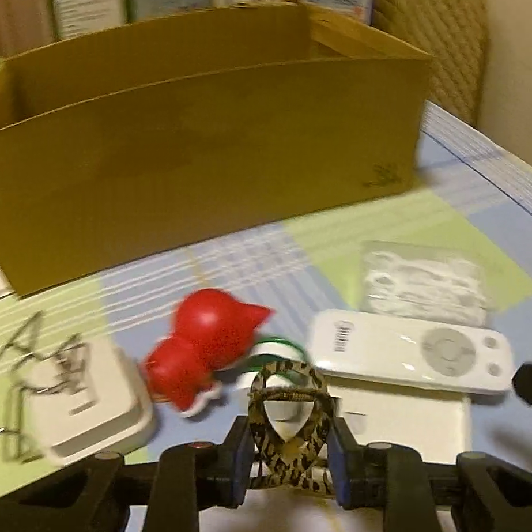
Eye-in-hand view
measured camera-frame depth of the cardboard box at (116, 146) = 0.222m.
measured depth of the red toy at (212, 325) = 0.214m.
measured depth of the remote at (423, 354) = 0.221m.
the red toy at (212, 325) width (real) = 0.035m.
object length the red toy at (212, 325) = 0.063m.
